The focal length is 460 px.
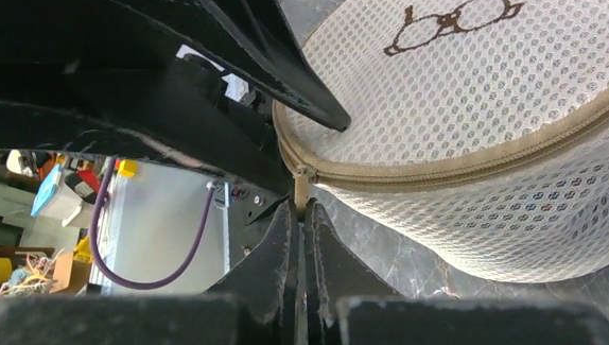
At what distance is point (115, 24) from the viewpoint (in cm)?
15.4

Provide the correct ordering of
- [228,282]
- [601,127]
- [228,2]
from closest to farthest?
[228,282] < [601,127] < [228,2]

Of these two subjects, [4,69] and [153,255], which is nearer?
[4,69]

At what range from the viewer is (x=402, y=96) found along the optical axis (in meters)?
0.170

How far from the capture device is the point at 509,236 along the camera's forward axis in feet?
0.579

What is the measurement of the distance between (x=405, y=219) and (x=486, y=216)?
1.10 inches

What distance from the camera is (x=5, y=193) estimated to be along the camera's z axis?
15.706 ft

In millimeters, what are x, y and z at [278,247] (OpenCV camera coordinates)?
(-6, 17, 103)

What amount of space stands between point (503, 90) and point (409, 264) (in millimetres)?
192

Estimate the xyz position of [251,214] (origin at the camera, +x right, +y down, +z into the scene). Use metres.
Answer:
(-0.055, 0.044, 0.483)

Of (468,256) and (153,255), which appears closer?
(468,256)

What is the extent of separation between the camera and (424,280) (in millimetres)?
304

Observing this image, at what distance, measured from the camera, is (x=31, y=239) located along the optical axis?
15.760 feet

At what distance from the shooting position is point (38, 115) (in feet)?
0.449

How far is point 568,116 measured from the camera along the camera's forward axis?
13.2 cm

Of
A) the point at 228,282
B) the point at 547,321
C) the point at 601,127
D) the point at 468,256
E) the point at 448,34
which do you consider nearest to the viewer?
the point at 547,321

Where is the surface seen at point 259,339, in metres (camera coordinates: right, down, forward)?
(-0.004, 0.016, 0.044)

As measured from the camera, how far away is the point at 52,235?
4.416 meters

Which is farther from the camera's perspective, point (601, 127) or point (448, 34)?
point (448, 34)

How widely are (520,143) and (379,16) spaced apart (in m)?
0.105

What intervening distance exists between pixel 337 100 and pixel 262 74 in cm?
3.6

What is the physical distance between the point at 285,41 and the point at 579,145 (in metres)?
0.108

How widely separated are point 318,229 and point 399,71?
0.299 feet
